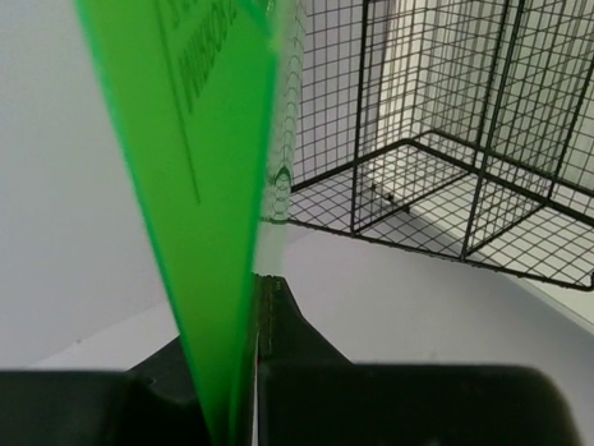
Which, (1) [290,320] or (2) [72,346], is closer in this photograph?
(1) [290,320]

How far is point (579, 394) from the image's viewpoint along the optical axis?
0.463m

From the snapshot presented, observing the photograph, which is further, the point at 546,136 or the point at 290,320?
the point at 546,136

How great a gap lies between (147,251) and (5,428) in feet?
1.514

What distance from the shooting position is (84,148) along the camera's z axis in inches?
15.12

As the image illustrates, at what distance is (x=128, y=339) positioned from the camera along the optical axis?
1.593 ft

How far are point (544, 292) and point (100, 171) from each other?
0.435 meters

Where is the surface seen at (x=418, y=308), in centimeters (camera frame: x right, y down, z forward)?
(12.9, 9.1, 53.5)

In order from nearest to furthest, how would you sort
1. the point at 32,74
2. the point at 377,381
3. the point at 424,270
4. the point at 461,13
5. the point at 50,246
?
the point at 377,381, the point at 32,74, the point at 50,246, the point at 461,13, the point at 424,270

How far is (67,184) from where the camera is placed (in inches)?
15.34

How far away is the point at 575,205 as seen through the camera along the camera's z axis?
438 mm

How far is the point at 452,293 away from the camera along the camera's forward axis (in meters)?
0.552

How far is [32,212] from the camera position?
38.3cm

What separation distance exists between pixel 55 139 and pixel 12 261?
4.24 inches

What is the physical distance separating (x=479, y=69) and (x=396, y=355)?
0.919ft

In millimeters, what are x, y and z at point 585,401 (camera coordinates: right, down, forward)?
(263, 163, 456)

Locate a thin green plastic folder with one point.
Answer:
(188, 114)

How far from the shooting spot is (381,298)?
54.3cm
